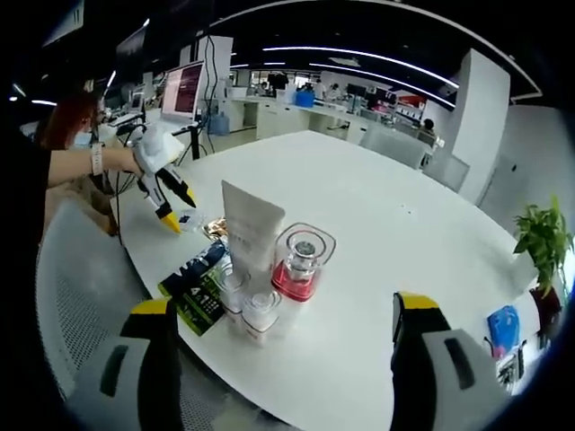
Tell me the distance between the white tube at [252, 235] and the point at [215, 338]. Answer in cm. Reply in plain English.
The 3D distance between the white tube at [252, 235] and the point at [215, 338] comes to 16.7 cm.

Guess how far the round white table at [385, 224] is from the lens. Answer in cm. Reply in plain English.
From where the picture was taken, the round white table at [385, 224] is about 43.3 cm away.

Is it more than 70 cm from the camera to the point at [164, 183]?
No

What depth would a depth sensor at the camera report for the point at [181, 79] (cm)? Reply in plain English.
The camera sees the point at [181, 79] at a depth of 51.8 cm.

